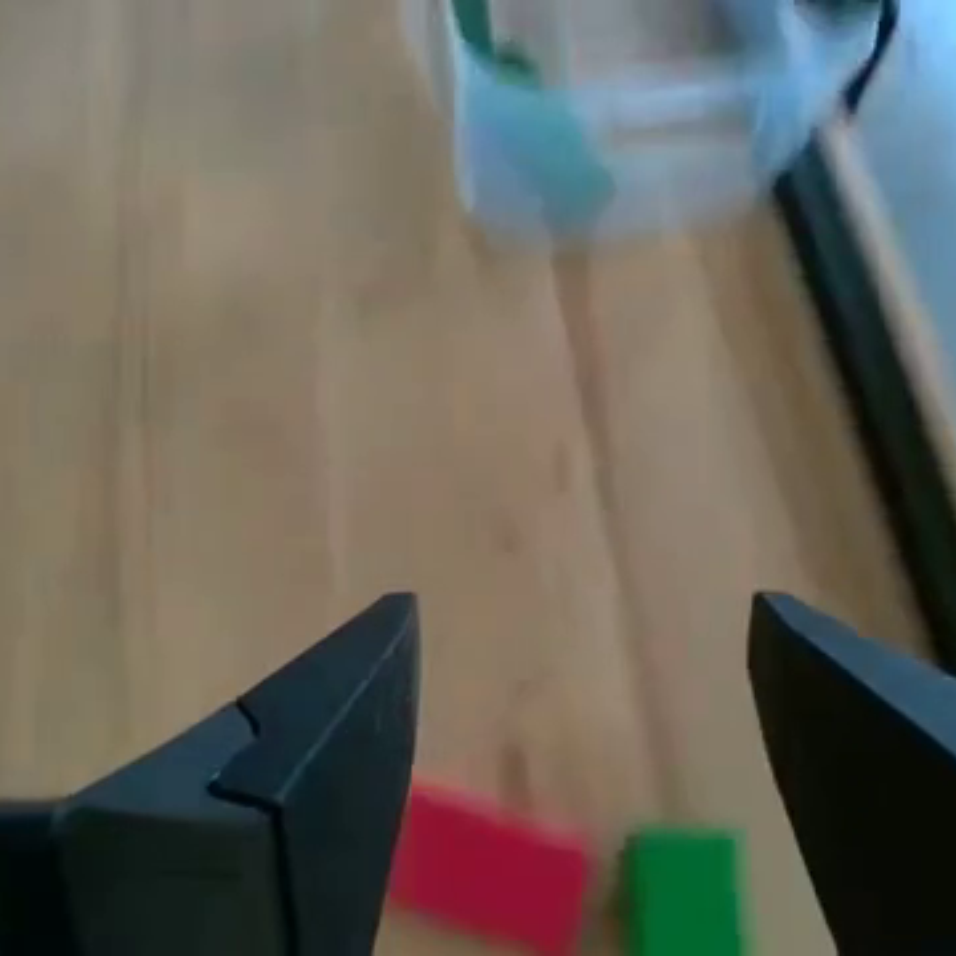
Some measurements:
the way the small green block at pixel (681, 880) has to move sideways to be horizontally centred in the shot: left.
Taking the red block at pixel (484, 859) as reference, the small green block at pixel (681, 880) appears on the right side in the photo.
